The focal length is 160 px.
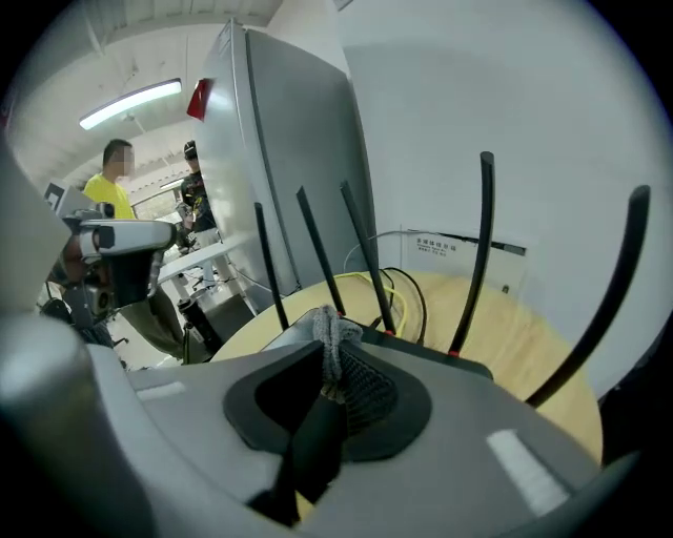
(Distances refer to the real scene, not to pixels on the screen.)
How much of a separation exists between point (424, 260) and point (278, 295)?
36.7 centimetres

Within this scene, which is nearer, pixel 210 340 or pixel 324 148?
pixel 324 148

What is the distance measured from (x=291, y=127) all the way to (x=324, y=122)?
15.7cm

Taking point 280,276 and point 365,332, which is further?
point 280,276

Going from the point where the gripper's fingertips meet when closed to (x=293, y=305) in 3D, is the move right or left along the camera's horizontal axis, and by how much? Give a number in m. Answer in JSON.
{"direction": "left", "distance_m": 0.084}

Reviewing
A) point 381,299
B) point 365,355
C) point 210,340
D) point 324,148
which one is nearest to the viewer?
point 365,355

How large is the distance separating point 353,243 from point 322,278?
226 millimetres

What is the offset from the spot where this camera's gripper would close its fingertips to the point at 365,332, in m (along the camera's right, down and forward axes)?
(0.043, 0.029, 0.076)

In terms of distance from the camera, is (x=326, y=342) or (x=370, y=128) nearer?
(x=326, y=342)

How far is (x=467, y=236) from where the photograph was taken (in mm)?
291

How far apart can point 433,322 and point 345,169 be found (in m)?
0.569

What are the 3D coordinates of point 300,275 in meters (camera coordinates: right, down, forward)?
(-0.103, 0.031, 0.452)

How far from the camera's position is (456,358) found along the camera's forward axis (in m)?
0.123

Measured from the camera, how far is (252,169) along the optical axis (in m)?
0.289

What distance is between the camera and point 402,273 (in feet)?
1.162

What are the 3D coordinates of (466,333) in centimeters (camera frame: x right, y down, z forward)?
(13.0, 6.8, 12.4)

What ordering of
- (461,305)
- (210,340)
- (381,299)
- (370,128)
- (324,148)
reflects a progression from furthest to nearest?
(210,340)
(324,148)
(370,128)
(461,305)
(381,299)

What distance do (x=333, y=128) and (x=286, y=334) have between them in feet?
2.093

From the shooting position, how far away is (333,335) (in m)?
0.102

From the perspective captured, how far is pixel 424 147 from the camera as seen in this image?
0.920 ft

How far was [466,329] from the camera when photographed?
0.401 ft

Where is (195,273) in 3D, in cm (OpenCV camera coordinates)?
(-220.3, 13.5, 199.9)

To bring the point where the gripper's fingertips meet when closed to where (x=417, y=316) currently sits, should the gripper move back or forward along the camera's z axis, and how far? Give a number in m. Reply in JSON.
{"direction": "forward", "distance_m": 0.134}

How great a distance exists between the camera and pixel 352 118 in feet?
1.697

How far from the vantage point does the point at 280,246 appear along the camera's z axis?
0.380m

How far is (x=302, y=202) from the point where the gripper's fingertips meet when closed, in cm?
15.9

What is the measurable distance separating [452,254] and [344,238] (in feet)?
1.254
